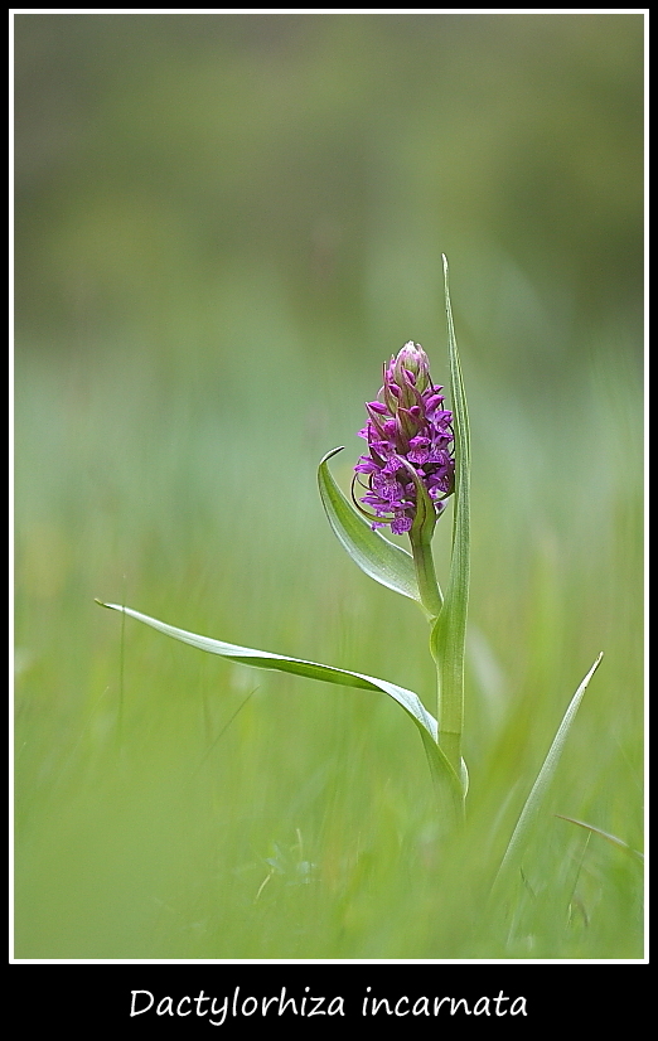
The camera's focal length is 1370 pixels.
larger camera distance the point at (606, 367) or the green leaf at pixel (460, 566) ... point at (606, 367)
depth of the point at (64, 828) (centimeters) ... 43.4
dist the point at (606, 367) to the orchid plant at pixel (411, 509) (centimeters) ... 17.1
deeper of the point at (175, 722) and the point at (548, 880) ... point at (175, 722)
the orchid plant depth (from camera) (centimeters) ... 44.5
